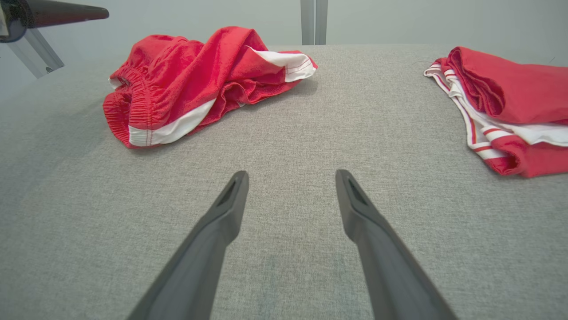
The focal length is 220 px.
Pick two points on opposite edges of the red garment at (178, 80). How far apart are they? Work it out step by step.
Actual size ≈ 19.1 cm
Edge pixels: (105, 114), (262, 43)
Size in the image = √((262 - 105)² + (114 - 43)²) = 172 px
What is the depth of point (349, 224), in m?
0.085
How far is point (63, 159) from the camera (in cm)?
24.1
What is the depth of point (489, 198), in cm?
17.0
